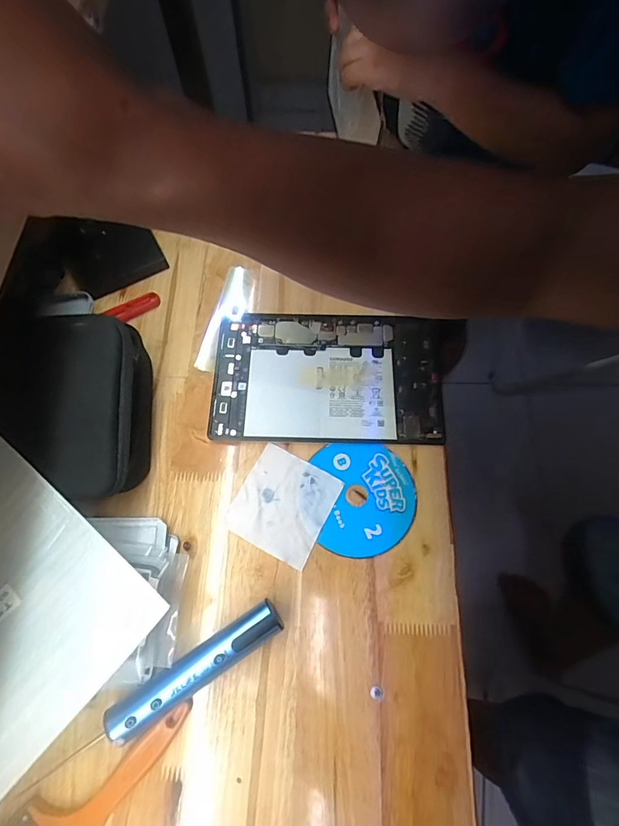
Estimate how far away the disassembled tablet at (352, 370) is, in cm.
47.8
